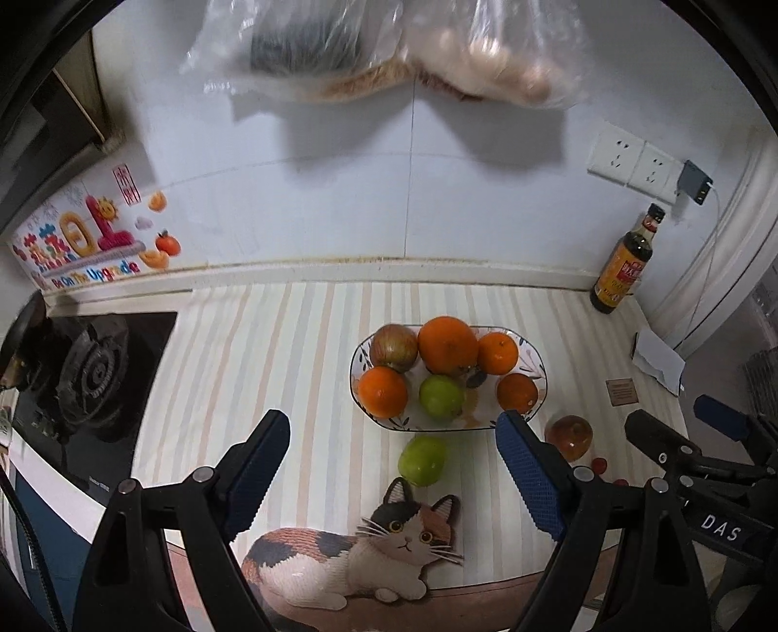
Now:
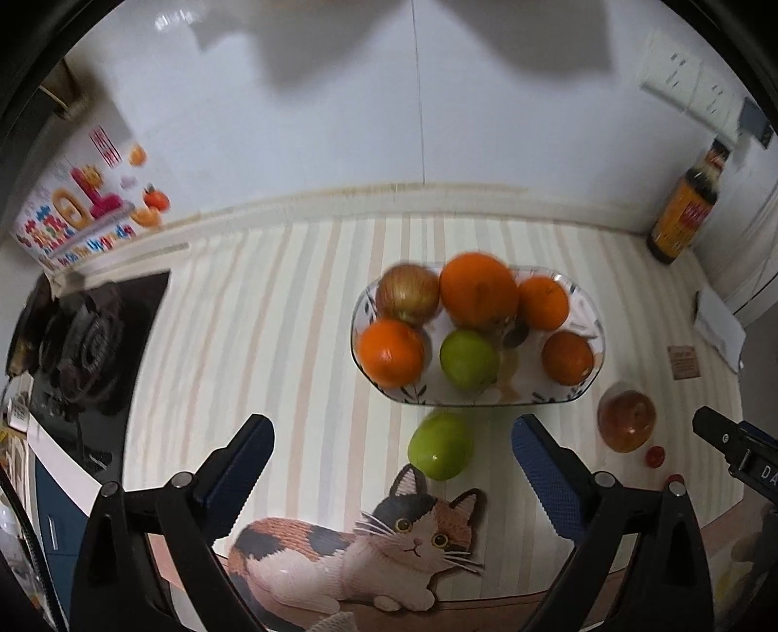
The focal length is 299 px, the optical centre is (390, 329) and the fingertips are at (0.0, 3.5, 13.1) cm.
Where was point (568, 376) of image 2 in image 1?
[518, 407]
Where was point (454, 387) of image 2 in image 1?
[430, 417]
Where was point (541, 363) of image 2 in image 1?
[496, 398]
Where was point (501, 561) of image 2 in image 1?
[476, 553]
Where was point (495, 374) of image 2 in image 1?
[461, 408]
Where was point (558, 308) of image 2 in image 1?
[509, 357]
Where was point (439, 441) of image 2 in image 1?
[422, 456]
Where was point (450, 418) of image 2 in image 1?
[428, 440]
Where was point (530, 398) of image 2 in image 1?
[488, 424]
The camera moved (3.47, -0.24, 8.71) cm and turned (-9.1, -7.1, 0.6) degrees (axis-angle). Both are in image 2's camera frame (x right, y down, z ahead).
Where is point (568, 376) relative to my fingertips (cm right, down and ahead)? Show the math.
Same point in image 1: (518, 407)
Lens distortion: too large to triangulate
Estimated depth ≈ 23.4 cm
Right of the camera ≈ 16.2 cm
Down from the camera ≈ 4.2 cm
Offset = (right, down, depth) - fingertips = (16.2, 4.2, 23.4) - (0.0, 3.5, 13.1) = (16.2, 0.7, 10.3) cm
Between the fingers? no
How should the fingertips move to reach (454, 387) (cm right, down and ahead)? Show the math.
Same point in image 1: (430, 417)
Lens distortion: too large to triangulate
Estimated depth ≈ 27.4 cm
Right of the camera ≈ 6.1 cm
Down from the camera ≈ 5.4 cm
Offset = (right, down, depth) - fingertips = (6.1, 5.4, 27.4) - (0.0, 3.5, 13.1) = (6.1, 1.9, 14.3) cm
Between the fingers? no
